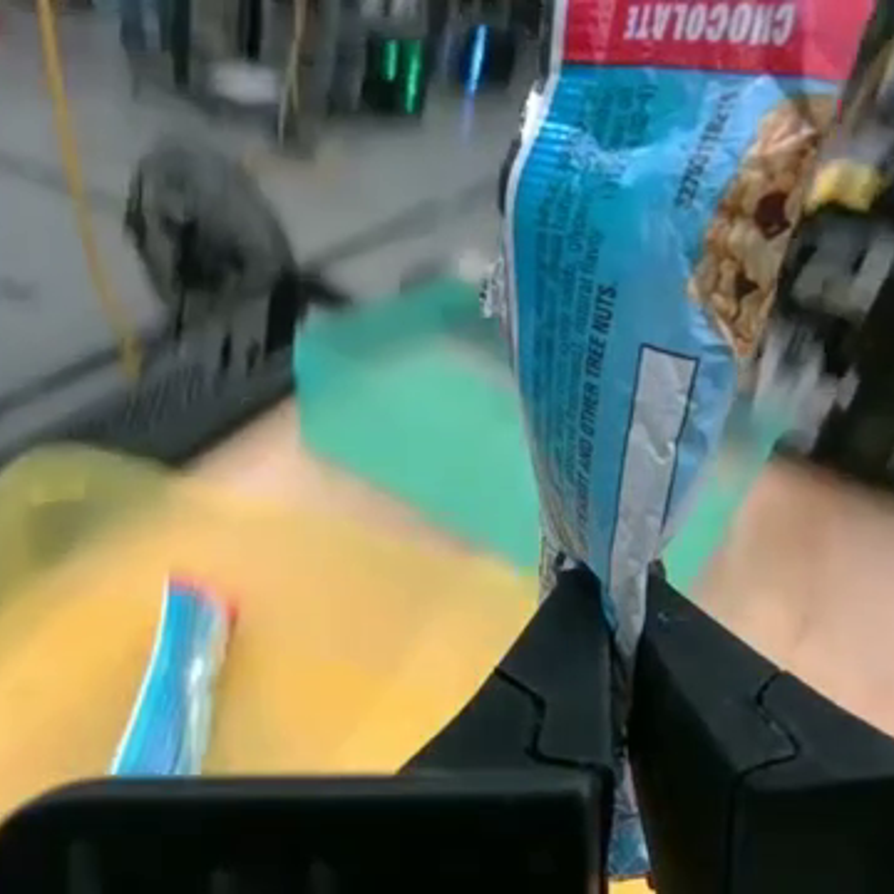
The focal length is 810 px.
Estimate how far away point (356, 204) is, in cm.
332.2
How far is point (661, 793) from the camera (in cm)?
8.0
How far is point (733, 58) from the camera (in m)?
0.077
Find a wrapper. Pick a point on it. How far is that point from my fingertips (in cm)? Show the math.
Where the fingertips would meet: pixel (599, 596), depth ≈ 11.0 cm
Wrapper: pixel (681, 103), depth ≈ 7.9 cm
Ahead = object depth - fingertip depth = 7.9 - 11.0 = -3.1 cm
Right of the fingertips ≈ 0.5 cm
Down from the fingertips ≈ -5.4 cm
Total distance = √(ahead² + right² + down²) = √((-3.1)² + 0.5² + (-5.4)²) = 6.2 cm
